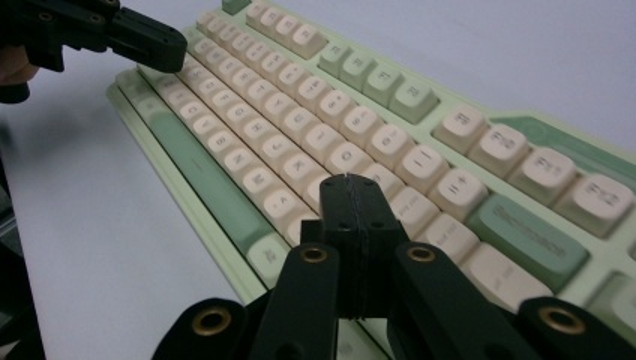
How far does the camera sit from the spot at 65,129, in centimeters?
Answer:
From where the picture was taken, the spot at 65,129 is about 26.5 cm away.
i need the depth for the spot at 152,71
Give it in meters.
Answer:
The distance between the lens and the spot at 152,71 is 0.234 m.
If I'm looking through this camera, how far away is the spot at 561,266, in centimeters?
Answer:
Measured from the camera, the spot at 561,266 is 10.8 cm away.
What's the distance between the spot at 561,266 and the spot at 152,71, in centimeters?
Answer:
Measured in 3D, the distance from the spot at 561,266 to the spot at 152,71 is 26.1 cm.
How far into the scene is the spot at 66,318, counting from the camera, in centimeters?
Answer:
The spot at 66,318 sits 17.2 cm from the camera.
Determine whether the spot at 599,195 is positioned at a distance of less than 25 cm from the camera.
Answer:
Yes
